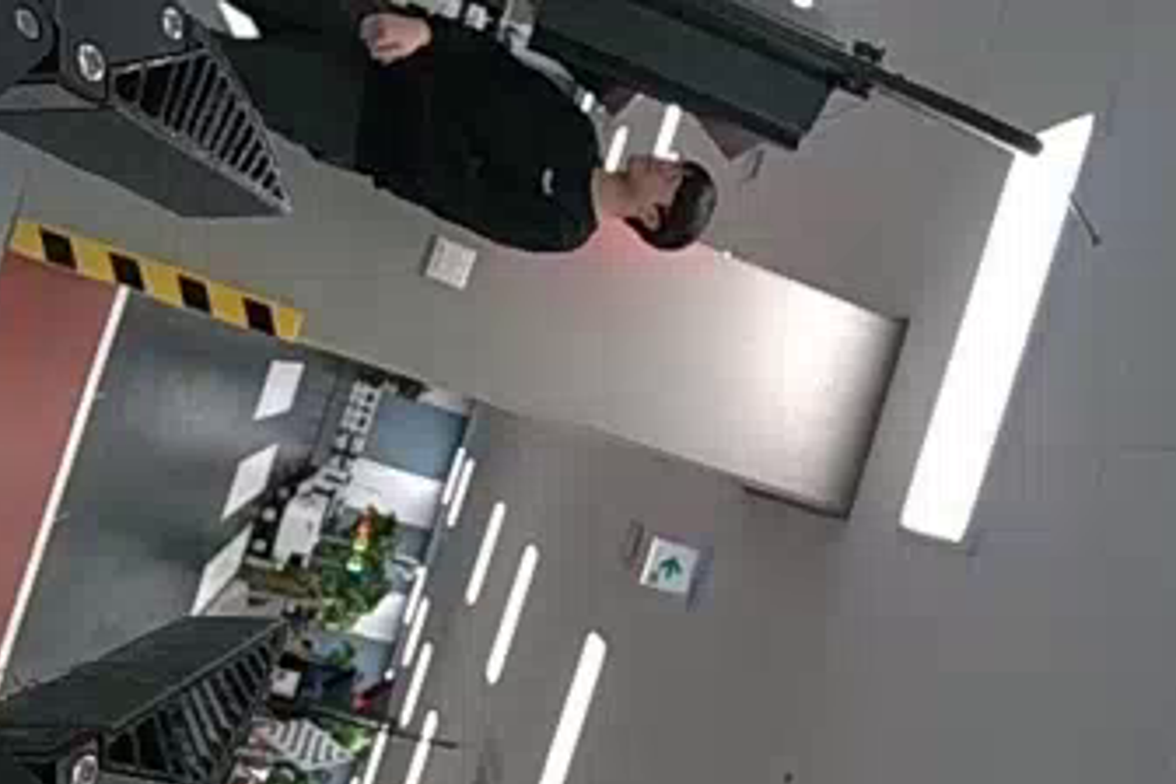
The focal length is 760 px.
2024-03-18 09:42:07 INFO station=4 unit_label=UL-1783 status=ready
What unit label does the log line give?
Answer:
UL-1783
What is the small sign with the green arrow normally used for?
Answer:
It is normally used to show people the way to an exit.
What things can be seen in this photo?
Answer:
A person, ceiling lights, a pillar, striped tape, an arrow sign, plants and gripper jaws.
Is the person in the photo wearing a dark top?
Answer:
Yes, the person is wearing a black top.
